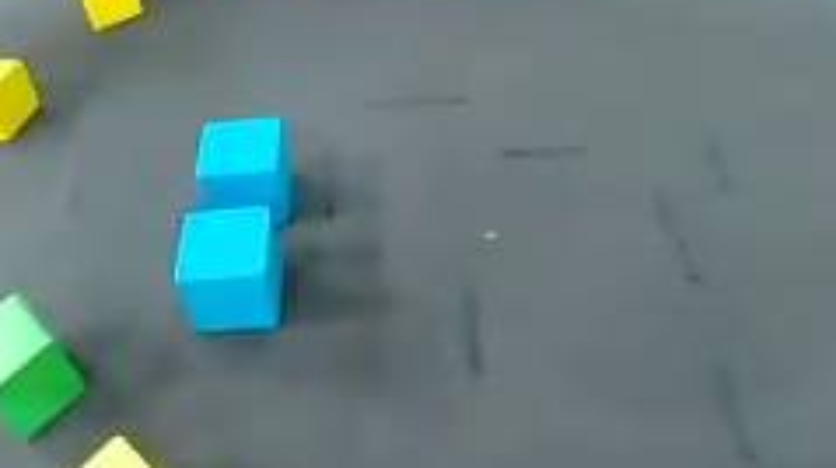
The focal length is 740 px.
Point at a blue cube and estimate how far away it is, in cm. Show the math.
Position in the image: (229, 274)
Opposite edges: (229, 211), (229, 330)
Size in the image = 330 - 211 = 119 px
True size ~ 4.0 cm
Distance = focal length * true size / size in the image = 740 * 4.0 / 119 = 24.9 cm
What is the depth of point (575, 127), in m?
0.30
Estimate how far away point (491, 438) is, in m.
0.22
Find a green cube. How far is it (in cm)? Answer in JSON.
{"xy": [12, 357], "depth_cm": 21.5}
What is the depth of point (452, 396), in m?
0.23
